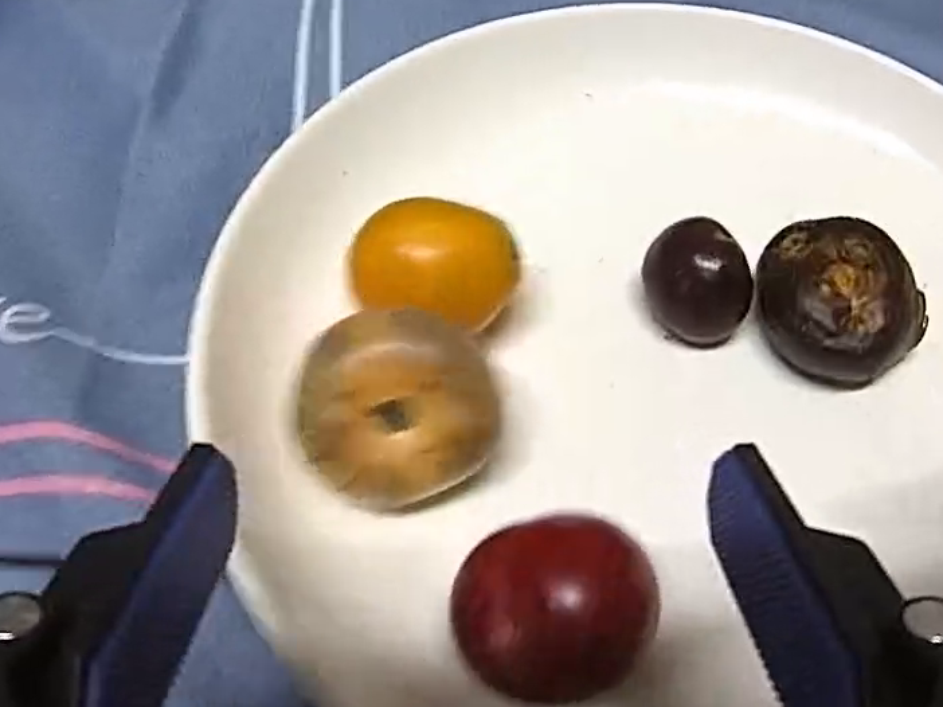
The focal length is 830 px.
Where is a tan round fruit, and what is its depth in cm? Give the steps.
Position in the image: (398, 395)
Edge pixels: (296, 409), (499, 409)
Apparent size = 499 − 296 = 203 px
Real size ≈ 4.3 cm
Depth = focal length × real size / apparent size = 830 × 4.3 / 203 = 17.6 cm
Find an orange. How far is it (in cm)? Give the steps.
Position in the image: (435, 256)
Edge pixels: (354, 242), (519, 279)
Apparent size = √((519 − 354)² + (279 − 242)²) = 169 px
Real size ≈ 4.0 cm
Depth = focal length × real size / apparent size = 830 × 4.0 / 169 = 19.6 cm
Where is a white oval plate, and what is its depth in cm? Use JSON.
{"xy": [591, 122], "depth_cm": 26.3}
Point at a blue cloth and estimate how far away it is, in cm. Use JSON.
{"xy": [16, 219], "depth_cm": 24.9}
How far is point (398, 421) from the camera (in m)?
0.166
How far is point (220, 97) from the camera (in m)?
0.295
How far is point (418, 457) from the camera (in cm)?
16.4
